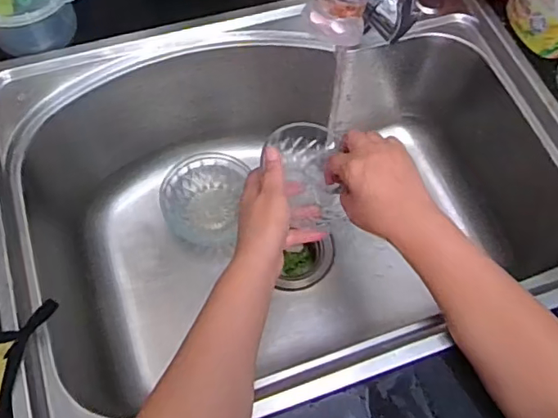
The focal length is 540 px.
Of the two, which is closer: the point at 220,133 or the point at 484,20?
the point at 484,20

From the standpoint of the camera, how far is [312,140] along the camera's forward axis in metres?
0.587

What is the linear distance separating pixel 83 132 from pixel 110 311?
8.19 inches

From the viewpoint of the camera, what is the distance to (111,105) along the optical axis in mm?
624

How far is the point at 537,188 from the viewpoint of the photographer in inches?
23.45

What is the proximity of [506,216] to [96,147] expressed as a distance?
0.502 m

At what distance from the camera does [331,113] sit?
71.6 cm

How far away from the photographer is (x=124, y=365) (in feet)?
1.960

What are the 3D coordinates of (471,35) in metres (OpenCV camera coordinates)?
(0.225, -0.203, 0.629)

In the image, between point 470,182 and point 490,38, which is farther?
point 470,182

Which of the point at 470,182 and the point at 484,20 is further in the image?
the point at 470,182

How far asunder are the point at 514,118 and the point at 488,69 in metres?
0.063

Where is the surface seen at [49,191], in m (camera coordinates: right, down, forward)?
(-0.241, -0.018, 0.568)

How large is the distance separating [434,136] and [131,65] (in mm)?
403

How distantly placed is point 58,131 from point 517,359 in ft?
1.591

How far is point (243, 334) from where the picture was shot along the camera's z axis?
420 mm

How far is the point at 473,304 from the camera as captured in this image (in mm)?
425

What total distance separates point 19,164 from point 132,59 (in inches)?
6.75

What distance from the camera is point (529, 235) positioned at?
63.4 cm

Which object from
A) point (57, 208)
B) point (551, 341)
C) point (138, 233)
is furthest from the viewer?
point (138, 233)

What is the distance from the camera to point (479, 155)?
67.3 centimetres

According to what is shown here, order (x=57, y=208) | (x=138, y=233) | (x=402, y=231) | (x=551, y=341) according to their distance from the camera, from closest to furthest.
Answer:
(x=551, y=341) → (x=402, y=231) → (x=57, y=208) → (x=138, y=233)

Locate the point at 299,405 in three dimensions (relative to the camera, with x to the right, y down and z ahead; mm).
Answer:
(17, 159, 437)
